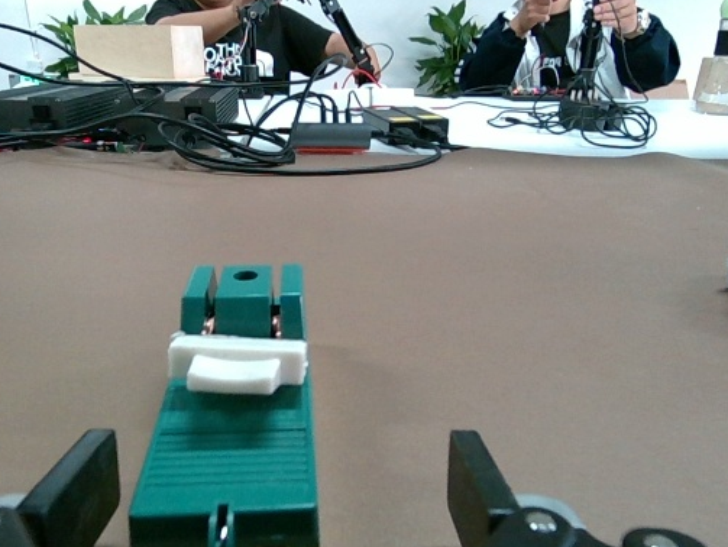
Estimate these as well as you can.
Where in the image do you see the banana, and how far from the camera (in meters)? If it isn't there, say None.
None

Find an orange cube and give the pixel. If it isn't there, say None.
None

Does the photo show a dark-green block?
Yes.

